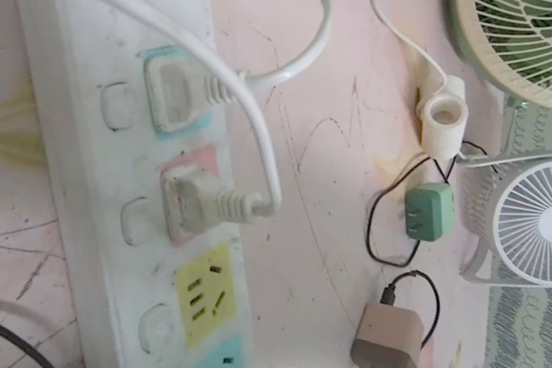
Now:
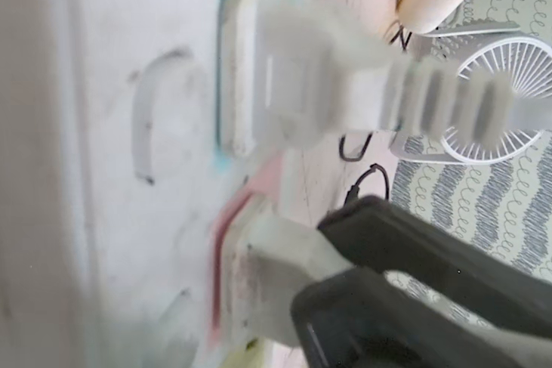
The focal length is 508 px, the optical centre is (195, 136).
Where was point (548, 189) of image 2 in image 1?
out of view
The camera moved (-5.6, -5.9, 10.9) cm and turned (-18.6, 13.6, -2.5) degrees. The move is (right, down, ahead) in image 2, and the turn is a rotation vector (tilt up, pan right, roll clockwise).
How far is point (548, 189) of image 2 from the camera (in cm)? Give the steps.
In image 1: out of view, so can't triangulate
Estimated depth ≈ 66.3 cm
